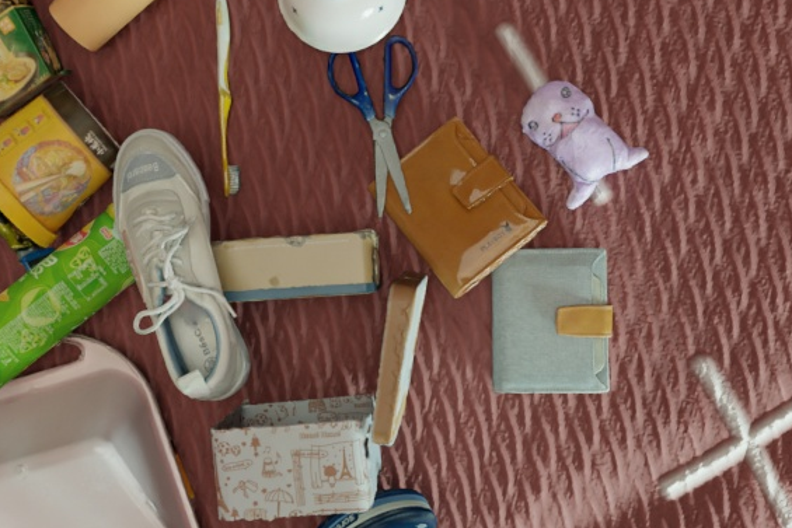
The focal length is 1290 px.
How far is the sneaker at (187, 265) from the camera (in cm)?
108.2
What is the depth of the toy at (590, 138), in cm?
114.0
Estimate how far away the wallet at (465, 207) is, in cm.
114.8
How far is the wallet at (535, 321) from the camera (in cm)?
114.7
